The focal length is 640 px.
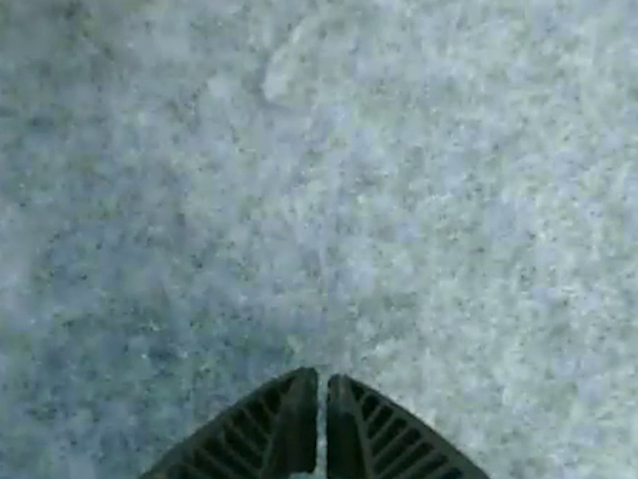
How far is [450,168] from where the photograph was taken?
141 millimetres

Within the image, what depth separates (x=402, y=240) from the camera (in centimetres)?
13.9

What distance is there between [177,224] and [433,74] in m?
0.07

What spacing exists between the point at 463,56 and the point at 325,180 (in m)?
0.04

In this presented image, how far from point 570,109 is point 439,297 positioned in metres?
0.05

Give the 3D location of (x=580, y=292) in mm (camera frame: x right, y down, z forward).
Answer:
(55, 11, 132)

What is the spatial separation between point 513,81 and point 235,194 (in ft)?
0.22

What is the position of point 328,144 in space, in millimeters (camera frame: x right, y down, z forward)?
(2, -21, 145)

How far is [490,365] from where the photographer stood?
5.18 inches

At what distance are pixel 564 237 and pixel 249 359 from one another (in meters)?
0.07

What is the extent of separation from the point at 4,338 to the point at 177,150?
0.06 metres

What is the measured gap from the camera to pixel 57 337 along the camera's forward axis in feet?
0.48

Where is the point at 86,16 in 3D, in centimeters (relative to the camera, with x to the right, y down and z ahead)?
(-5.5, -5.3, 16.0)

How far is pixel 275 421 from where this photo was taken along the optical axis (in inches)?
4.23

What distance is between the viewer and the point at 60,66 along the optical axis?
0.16 metres

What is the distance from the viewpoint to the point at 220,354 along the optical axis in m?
0.14

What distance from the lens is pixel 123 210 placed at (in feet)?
0.49

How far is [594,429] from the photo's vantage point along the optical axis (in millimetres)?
126
